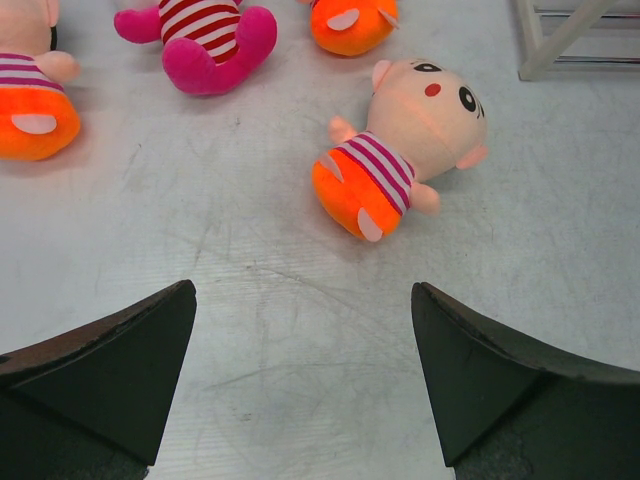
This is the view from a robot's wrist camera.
[INFO] depth gap point <638, 121> vs point <174, 125> (centimetres): 6
[INFO] larger camera distance point <356, 216> or point <88, 150>: point <88, 150>
[INFO] sensor-to-point <540, 335> distance (centimetres): 38
[INFO] point <25, 26> observed depth (centimetres): 32
[INFO] point <397, 353> camera distance (centimetres): 36
[INFO] distance from point <638, 121> to point <25, 26> (centimetres): 62
